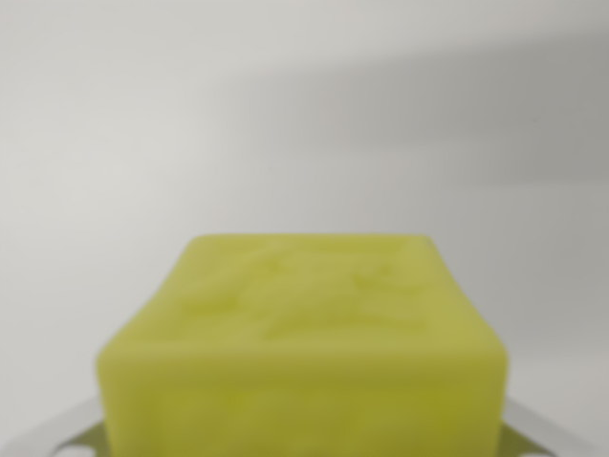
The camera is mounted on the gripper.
Question: How far is the spot at (146, 114) from where the picture was taken?
Answer: 26.3 cm.

Question: distance camera the spot at (467, 242)
Answer: 28.0 cm.

Question: Compute the depth of the spot at (256, 28) in camera coordinates.
Answer: 24.9 cm.

Question: Say the depth of the spot at (82, 186).
Answer: 27.6 cm.

Question: Report the depth value at the spot at (22, 210).
Answer: 28.1 cm.

Question: Can you tell if the spot at (124, 140) is more than 20 cm away from the camera? Return a boolean.
Answer: True

Question: Distance of the spot at (52, 213) from the lens?
Answer: 28.1 cm.

